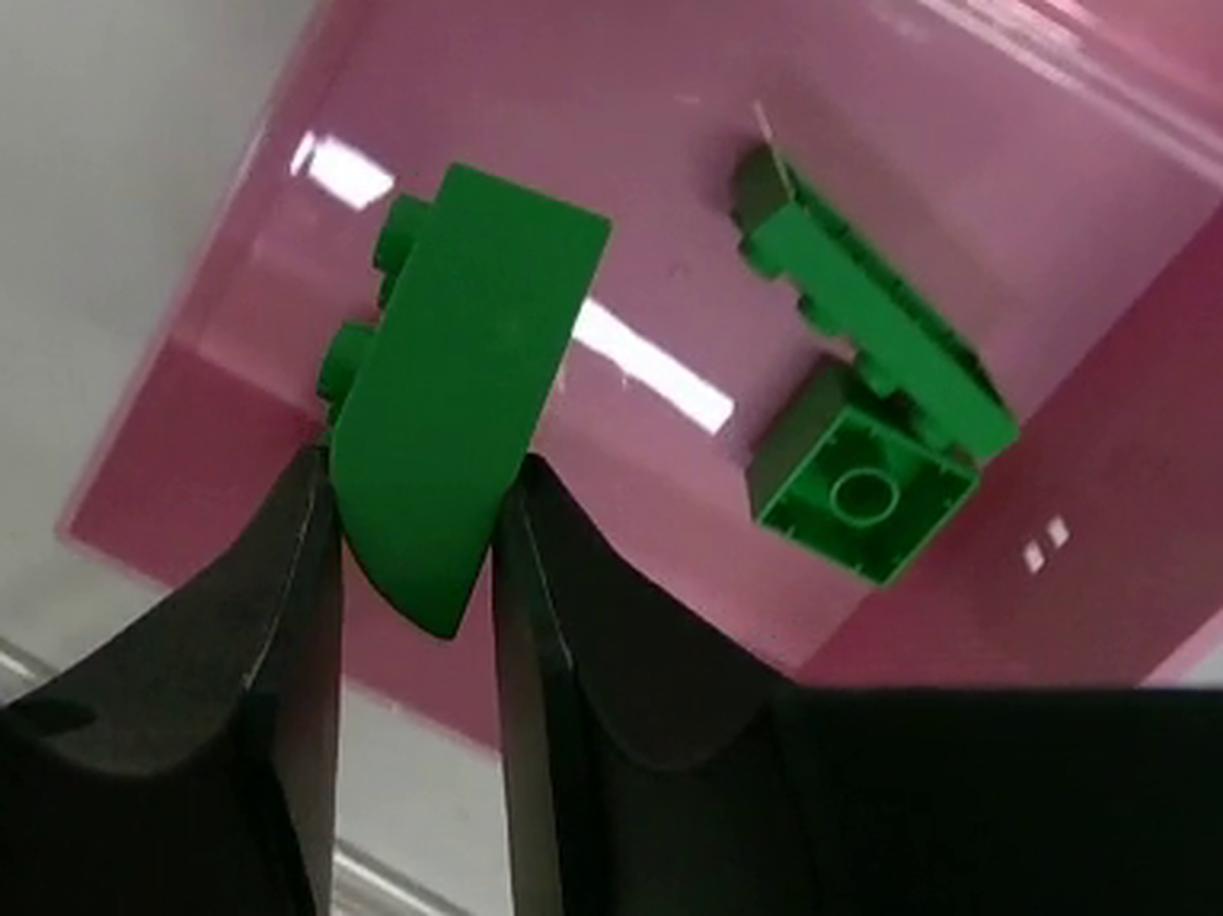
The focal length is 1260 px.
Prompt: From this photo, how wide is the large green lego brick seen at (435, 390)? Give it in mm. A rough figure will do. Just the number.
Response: 23

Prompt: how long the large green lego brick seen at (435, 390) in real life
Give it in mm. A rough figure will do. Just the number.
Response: 42

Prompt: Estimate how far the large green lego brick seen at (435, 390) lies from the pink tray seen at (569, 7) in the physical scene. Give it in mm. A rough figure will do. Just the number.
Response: 129

